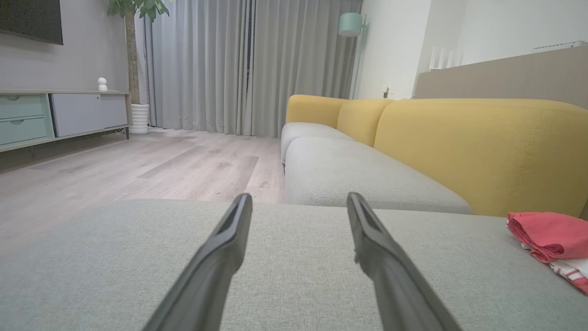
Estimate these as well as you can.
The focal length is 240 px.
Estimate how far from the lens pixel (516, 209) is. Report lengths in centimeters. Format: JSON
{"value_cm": 67.4}
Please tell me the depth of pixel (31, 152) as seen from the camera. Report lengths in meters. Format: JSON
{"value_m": 1.892}
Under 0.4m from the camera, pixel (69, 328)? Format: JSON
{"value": true}
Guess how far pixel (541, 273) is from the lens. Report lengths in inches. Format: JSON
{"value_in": 12.5}
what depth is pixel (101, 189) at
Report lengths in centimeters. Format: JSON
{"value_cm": 136.7}
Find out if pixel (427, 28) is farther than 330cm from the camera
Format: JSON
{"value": false}
